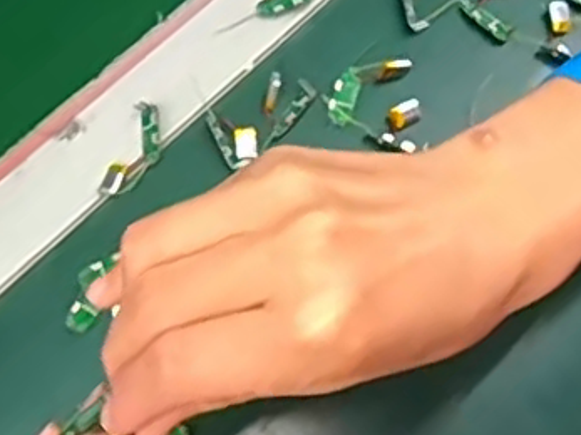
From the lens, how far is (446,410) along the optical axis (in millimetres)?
420

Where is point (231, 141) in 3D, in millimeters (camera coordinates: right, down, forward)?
(-26, -36, 436)

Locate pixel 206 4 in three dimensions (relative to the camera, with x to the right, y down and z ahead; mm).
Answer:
(-40, -106, 458)

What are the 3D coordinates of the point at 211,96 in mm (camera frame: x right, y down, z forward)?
(-36, -58, 443)

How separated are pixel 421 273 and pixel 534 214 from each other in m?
0.05

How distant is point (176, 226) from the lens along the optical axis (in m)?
0.25

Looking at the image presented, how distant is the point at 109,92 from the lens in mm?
447

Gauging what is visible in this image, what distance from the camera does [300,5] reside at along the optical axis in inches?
17.81

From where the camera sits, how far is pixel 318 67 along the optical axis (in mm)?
444

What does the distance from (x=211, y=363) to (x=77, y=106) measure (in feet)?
0.80

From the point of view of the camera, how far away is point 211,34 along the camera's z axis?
17.82 inches

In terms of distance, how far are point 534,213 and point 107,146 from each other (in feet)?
0.78

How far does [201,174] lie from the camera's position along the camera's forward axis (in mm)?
432

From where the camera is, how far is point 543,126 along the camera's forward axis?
0.28 m

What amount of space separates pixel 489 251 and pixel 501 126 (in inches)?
1.70

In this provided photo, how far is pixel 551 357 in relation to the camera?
423mm
